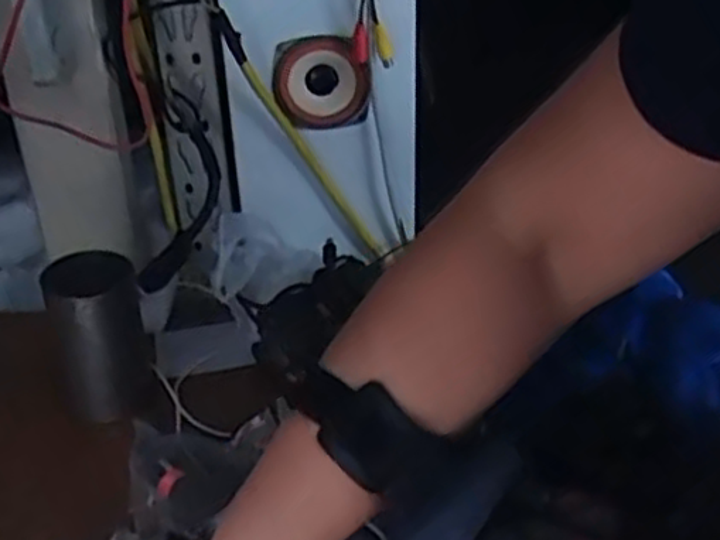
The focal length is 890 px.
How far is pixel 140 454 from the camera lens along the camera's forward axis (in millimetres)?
587

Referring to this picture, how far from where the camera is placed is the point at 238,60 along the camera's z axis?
655 millimetres

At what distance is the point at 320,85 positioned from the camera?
715 millimetres

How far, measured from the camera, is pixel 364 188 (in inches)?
29.09

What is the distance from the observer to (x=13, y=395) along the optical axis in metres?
0.69

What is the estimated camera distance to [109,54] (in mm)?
674

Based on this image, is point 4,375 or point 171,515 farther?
point 4,375

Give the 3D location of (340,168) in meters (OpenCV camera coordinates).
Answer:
(-0.016, -0.084, 0.734)

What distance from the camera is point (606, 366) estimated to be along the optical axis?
23.40 inches

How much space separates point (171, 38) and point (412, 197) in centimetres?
23.2

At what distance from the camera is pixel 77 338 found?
2.055 feet

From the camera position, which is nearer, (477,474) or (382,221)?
(477,474)

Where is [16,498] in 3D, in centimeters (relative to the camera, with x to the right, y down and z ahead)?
(-23.5, 15.6, 60.7)

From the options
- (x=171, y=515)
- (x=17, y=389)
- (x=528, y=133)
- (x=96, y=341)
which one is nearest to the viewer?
(x=528, y=133)

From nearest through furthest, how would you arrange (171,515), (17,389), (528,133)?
(528,133), (171,515), (17,389)

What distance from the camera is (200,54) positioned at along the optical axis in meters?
0.73

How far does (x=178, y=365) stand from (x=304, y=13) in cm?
29.4

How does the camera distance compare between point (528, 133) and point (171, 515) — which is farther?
point (171, 515)

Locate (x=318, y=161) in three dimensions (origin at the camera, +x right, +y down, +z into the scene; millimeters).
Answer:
(-34, -89, 732)

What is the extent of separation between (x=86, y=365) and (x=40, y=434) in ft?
0.22

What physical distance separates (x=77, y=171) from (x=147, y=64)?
0.431 feet

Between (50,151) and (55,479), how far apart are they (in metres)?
0.27
